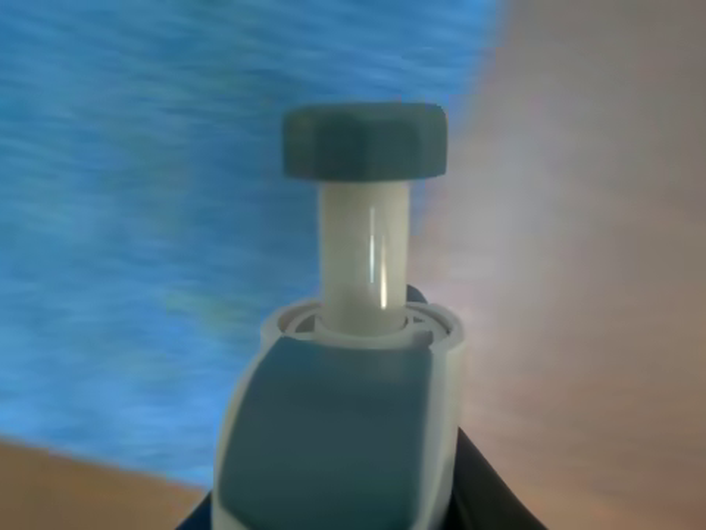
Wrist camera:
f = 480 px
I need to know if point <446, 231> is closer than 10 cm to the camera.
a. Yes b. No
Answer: b
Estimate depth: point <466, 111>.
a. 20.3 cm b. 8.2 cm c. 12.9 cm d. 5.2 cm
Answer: a
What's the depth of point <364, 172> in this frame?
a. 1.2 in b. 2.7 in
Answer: b
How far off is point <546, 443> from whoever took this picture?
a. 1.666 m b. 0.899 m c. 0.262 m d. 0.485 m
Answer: c
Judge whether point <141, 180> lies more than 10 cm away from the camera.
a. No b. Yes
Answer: b
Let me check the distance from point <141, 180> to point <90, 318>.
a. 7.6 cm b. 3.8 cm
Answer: a
